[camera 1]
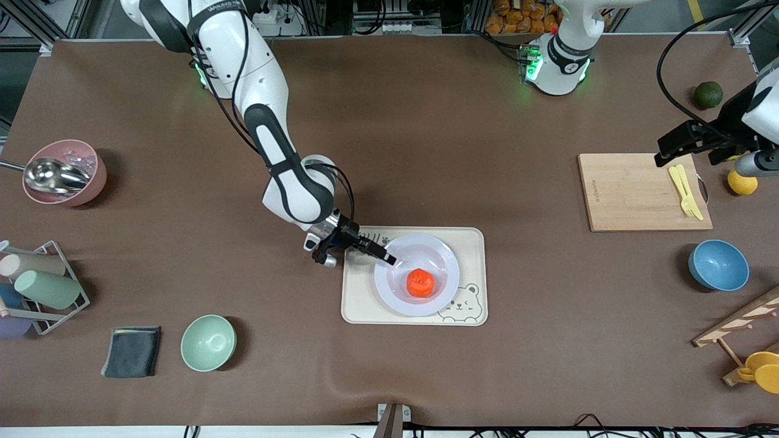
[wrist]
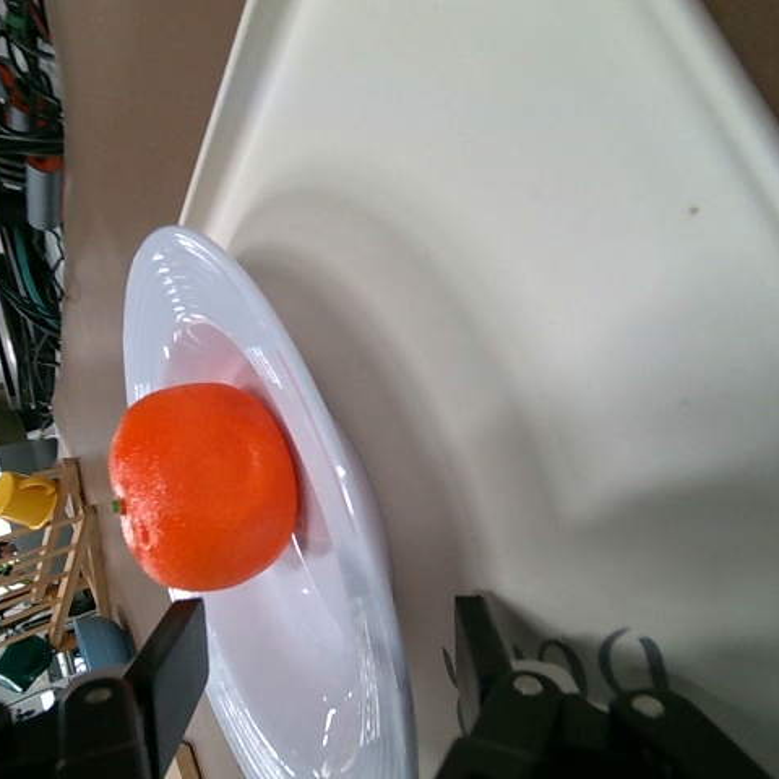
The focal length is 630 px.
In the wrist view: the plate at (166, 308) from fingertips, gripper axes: Left by 62 mm / up by 82 mm / forward by 72 mm
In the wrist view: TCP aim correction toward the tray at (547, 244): Right by 43 mm / up by 92 mm
